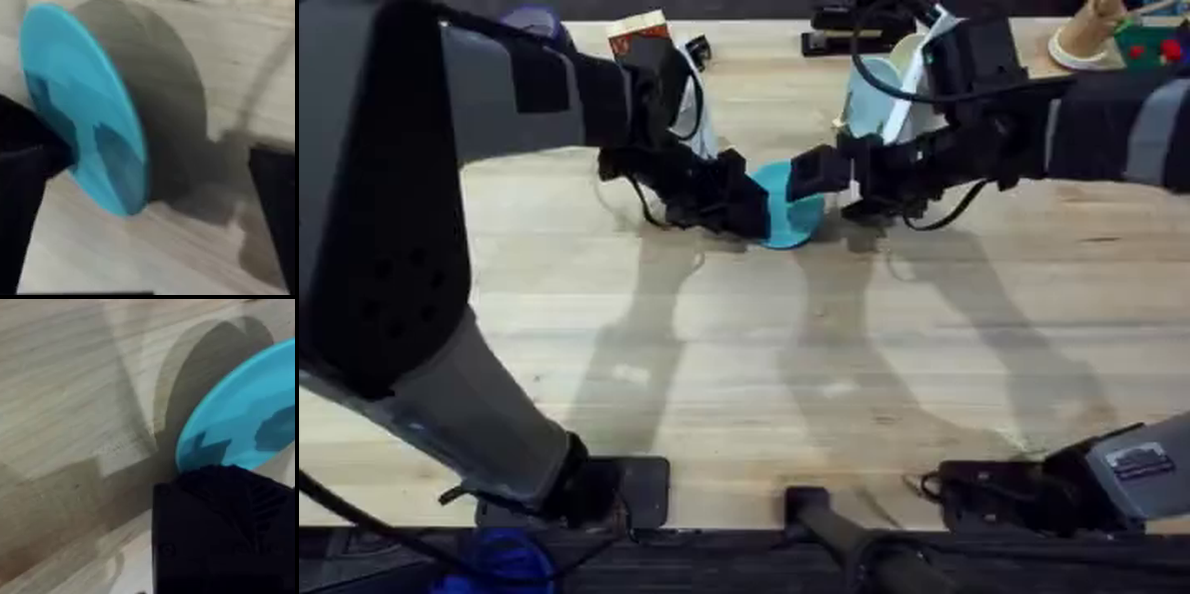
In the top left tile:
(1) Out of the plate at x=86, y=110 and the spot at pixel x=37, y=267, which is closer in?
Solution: plate at x=86, y=110
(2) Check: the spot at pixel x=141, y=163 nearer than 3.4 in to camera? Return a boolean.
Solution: false
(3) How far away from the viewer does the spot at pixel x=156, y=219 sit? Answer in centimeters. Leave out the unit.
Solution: 25.2
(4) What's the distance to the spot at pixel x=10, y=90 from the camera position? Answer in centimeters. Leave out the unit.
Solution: 29.7
